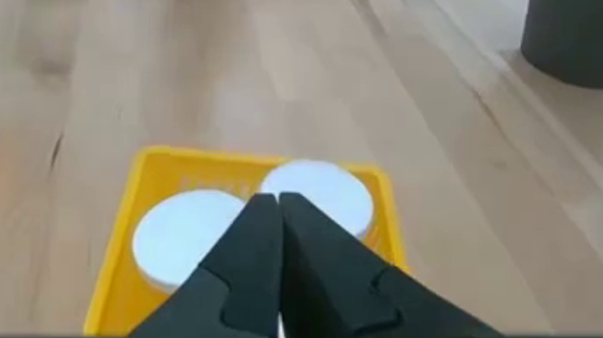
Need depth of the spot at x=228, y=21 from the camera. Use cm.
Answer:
Around 46.1 cm
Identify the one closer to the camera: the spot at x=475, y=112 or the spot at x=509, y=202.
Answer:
The spot at x=509, y=202
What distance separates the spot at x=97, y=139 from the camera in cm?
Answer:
Around 33.5 cm
